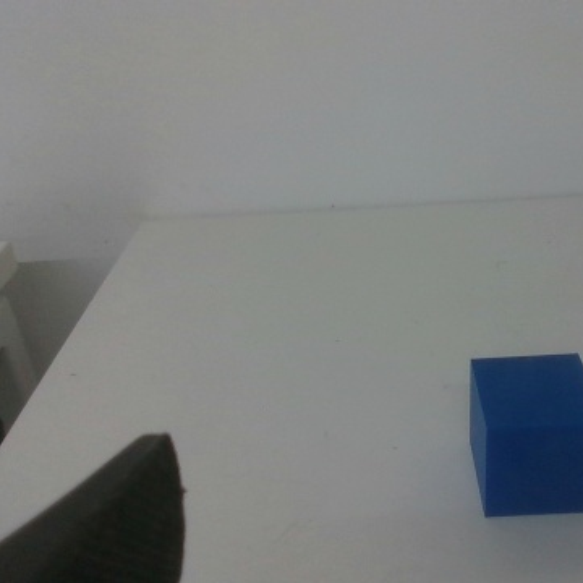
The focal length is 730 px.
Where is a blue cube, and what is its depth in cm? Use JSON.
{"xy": [540, 423], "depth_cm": 29.3}
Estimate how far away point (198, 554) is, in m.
0.314
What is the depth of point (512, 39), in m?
0.567
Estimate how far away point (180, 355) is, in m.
0.448
